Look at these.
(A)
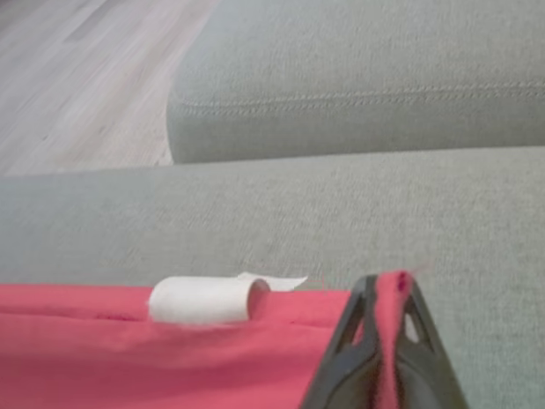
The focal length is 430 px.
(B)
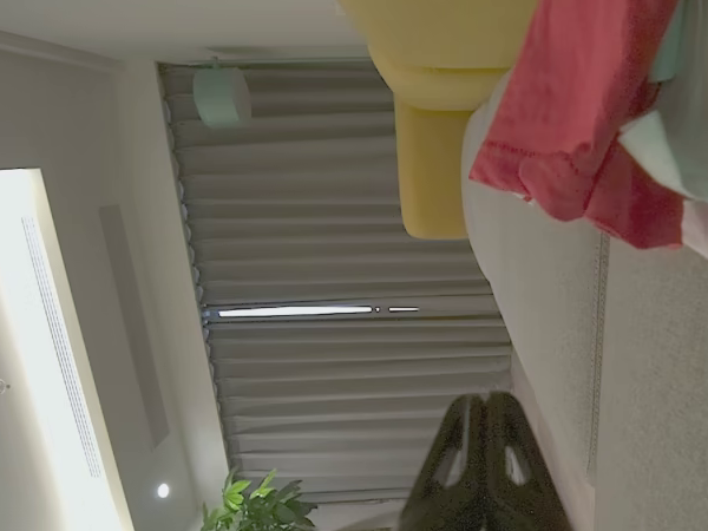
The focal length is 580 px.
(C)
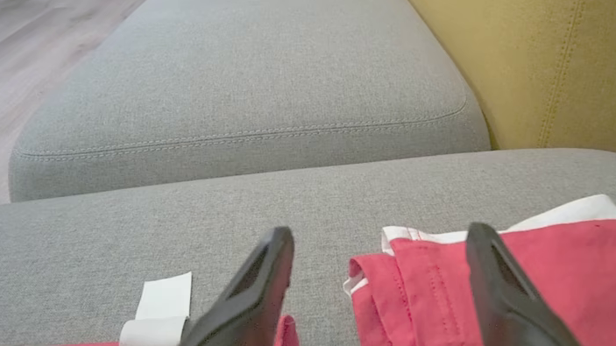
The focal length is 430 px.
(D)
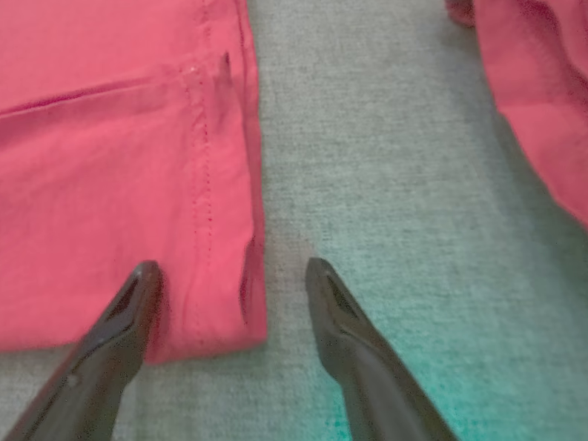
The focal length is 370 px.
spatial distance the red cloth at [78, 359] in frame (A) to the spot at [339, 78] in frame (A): 34.3 cm
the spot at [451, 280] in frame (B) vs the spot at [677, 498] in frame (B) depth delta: 357.1 cm
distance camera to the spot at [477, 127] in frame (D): 13.0 cm
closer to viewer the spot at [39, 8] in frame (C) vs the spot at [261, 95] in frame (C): The spot at [261, 95] in frame (C)
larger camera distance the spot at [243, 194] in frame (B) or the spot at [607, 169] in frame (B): The spot at [243, 194] in frame (B)
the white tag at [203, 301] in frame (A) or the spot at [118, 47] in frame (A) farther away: The spot at [118, 47] in frame (A)
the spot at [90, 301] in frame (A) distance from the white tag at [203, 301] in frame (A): 3.5 cm
